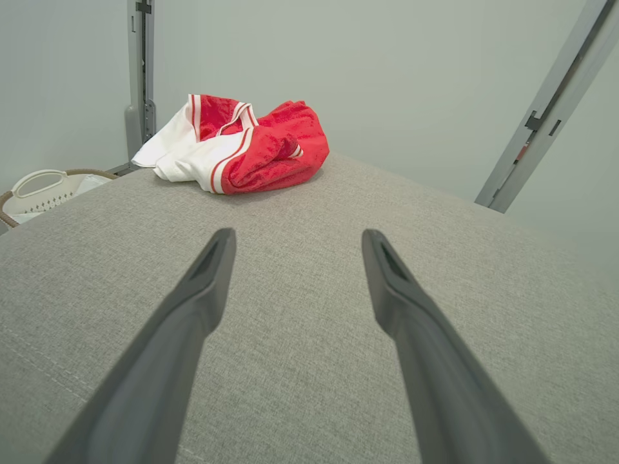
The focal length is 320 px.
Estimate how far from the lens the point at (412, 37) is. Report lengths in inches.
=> 26.3 inches
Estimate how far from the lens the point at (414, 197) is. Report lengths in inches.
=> 17.5 inches
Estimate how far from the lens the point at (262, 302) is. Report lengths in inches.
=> 9.4 inches
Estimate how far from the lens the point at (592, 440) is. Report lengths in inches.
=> 8.3 inches
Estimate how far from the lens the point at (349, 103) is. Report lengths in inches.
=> 30.4 inches
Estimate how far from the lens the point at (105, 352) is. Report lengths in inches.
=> 7.6 inches
